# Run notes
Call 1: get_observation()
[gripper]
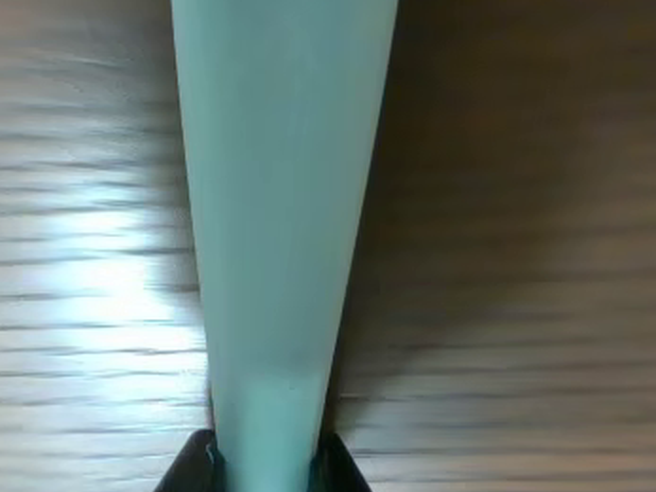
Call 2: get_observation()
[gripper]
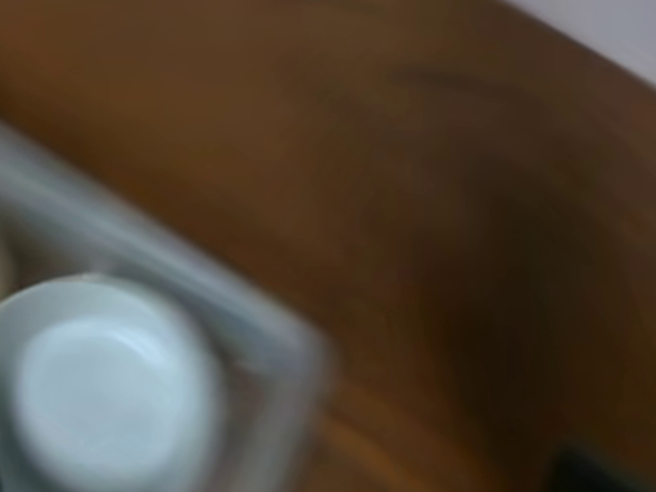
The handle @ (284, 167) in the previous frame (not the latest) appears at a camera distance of 68 millimetres.
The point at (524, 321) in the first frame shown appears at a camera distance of 87 millimetres.
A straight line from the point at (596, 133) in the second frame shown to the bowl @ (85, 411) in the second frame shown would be 384 millimetres long.
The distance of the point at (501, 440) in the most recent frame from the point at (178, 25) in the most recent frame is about 335 millimetres.
